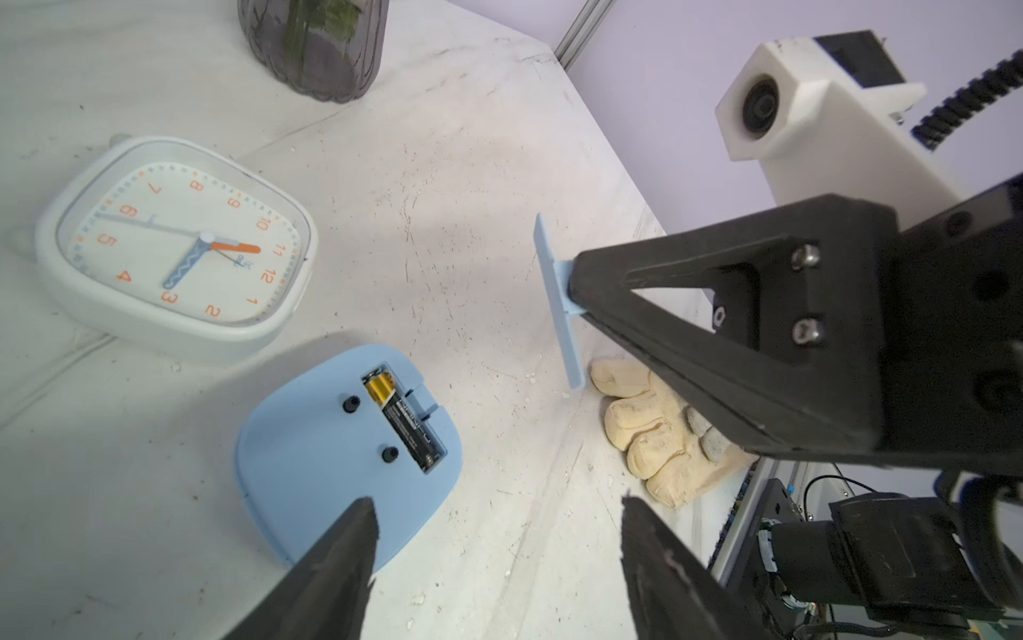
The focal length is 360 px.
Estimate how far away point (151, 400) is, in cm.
16.5
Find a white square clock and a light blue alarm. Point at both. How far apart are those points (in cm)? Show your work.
White square clock: pixel (177, 244), depth ≈ 16.8 cm
Light blue alarm: pixel (309, 454), depth ≈ 15.8 cm
Gap across the image ≈ 11.1 cm
Depth gap = 16.8 − 15.8 = 1.0 cm
Straight-line distance = √(gap across the image² + depth gap²) = √(11.1² + 1.0²) = 11.1 cm
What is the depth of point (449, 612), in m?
0.195
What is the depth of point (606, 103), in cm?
70.0
